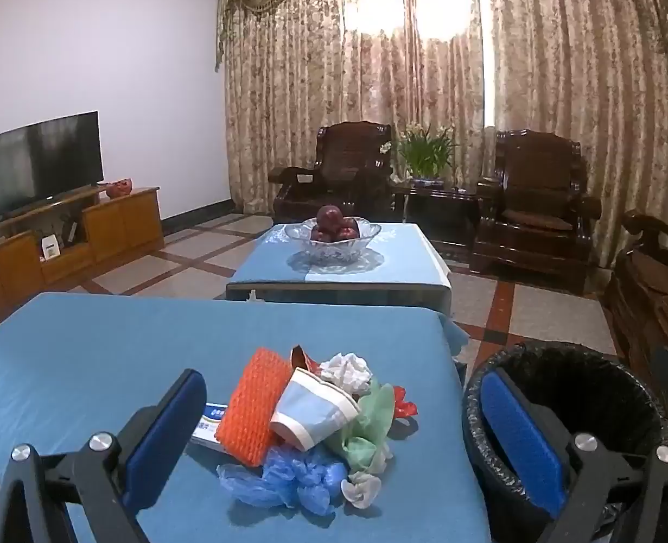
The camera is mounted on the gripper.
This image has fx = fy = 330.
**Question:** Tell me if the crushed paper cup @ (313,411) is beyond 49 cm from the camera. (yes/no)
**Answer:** No.

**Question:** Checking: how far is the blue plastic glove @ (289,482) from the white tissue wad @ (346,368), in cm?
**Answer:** 14.7 cm.

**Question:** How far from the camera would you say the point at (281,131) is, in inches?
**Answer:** 133.4 in.

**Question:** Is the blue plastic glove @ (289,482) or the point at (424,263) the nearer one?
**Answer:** The blue plastic glove @ (289,482).

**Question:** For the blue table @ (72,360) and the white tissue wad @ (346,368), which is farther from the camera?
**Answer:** The blue table.

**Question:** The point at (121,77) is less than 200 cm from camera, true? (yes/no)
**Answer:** No.

